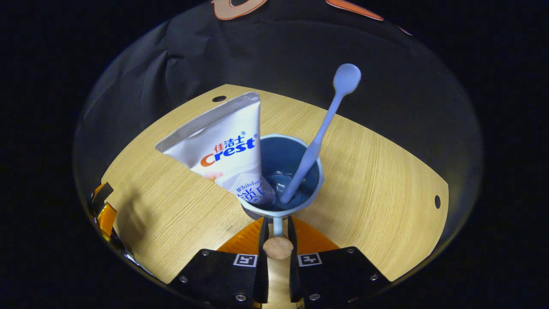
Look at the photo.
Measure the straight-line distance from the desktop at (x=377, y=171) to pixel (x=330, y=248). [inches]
11.9
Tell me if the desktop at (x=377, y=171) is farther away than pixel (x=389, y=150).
No
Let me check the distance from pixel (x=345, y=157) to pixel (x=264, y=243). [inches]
11.7
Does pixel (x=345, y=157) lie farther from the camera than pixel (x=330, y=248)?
Yes
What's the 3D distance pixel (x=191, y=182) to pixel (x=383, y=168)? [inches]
18.4
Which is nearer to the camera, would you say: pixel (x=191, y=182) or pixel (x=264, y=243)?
pixel (x=264, y=243)
